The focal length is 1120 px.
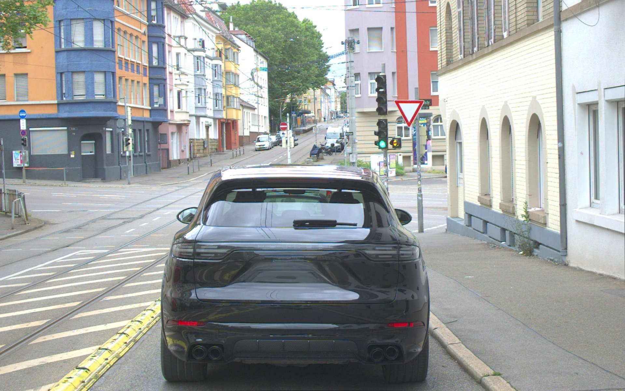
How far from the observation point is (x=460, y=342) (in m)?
10.3

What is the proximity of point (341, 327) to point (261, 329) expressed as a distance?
53cm

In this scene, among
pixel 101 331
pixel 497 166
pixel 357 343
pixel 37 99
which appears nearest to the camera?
pixel 357 343

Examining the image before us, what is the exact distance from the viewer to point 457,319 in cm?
1186

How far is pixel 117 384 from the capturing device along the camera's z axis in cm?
848

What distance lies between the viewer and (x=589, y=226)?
54.7ft

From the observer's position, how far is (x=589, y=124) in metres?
16.6

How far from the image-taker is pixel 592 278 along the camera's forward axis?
15285 millimetres

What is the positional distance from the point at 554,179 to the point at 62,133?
2250 inches

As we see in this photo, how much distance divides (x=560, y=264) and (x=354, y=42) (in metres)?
52.9

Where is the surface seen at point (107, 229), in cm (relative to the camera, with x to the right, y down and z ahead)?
(-609, 114, 3344)

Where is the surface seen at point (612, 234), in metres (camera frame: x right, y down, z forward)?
(4.16, 0.59, 15.37)

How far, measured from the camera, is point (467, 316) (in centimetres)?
1215

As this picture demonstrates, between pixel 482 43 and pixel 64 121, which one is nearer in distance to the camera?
pixel 482 43

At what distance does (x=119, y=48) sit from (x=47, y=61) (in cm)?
479

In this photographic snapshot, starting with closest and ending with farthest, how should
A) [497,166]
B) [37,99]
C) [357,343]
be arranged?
[357,343] → [497,166] → [37,99]

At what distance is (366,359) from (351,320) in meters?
0.28

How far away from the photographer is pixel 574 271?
646 inches

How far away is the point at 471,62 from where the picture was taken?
27.3 meters

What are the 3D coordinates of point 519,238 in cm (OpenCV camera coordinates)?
(413, 93, 2211)

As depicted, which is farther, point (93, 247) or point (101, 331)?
point (93, 247)

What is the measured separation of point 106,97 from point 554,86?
55327mm

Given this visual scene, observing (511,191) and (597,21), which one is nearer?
(597,21)
